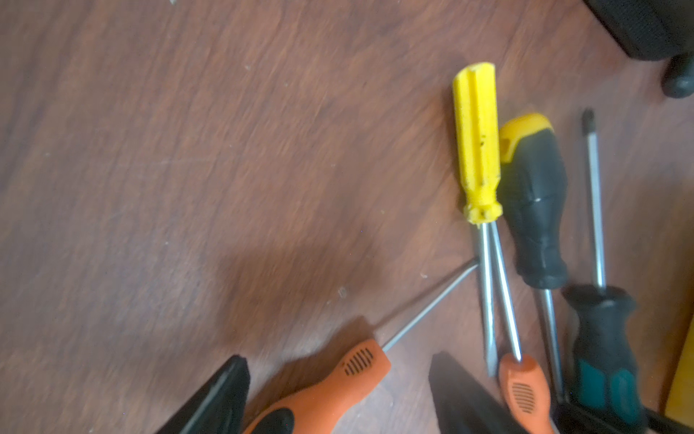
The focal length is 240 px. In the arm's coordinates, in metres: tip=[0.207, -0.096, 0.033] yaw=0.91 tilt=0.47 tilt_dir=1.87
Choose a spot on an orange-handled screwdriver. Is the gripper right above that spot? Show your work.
Orange-handled screwdriver: at (338, 386)
Where the gripper would land: (328, 327)
Offset right in the image ≈ 0.002 m
Offset up in the image ≈ -0.019 m
Image right, in the arm's axes = (cos(yaw), sin(yaw)) = (cos(0.91), sin(0.91)) = (0.614, 0.790)
Image up, in the arm's axes = (-sin(yaw), cos(yaw)) = (-0.790, 0.614)
Move = offset right · image right + offset up · image up = 0.002 · (0.614, 0.790) + (-0.019) · (-0.790, 0.614) = (0.016, -0.010) m
New position = tip + move = (0.207, -0.096) + (0.016, -0.010) = (0.223, -0.106) m
Length of the move = √(0.016² + (-0.010)²) = 0.019 m
Lined up (within 0.02 m)? 0.019 < 0.02, so yes
